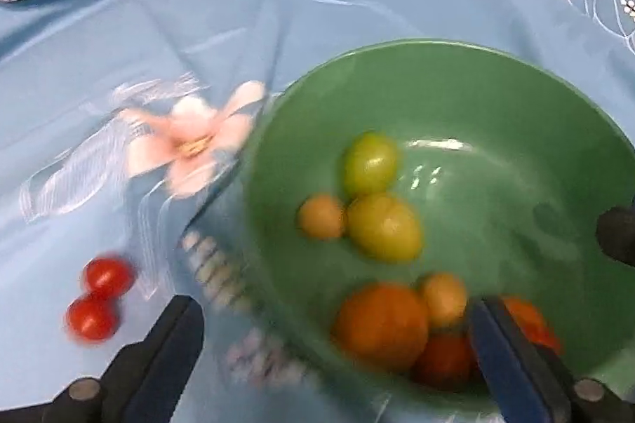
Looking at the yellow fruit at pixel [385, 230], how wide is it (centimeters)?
4.0 centimeters
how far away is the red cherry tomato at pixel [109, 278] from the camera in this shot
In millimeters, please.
209 millimeters
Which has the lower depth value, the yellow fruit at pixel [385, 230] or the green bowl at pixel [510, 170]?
the yellow fruit
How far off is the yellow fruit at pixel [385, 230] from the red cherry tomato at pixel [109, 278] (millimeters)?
154 millimeters
